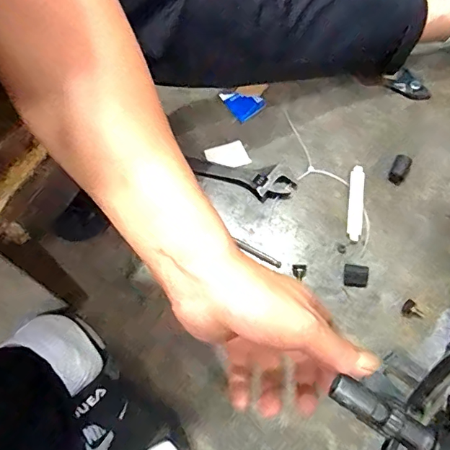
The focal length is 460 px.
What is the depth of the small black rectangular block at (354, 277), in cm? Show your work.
Edge pixels: (342, 275), (368, 275)
True size ≈ 3.7 cm
Size in the image = 368 − 342 = 26 px
Distance = focal length × true size ÷ size in the image = 460 × 3.7 ÷ 26 = 65.5 cm
